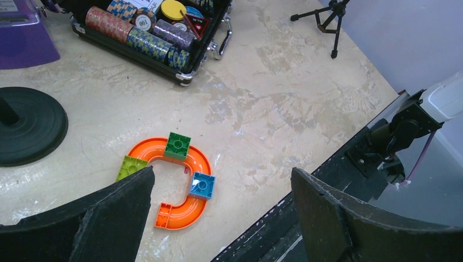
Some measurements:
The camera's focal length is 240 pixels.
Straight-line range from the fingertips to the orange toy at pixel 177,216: 208 millimeters.
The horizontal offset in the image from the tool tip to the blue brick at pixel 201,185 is 40 millimeters to the left.
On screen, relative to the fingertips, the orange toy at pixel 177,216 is lower.
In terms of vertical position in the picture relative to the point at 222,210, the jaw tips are further up.
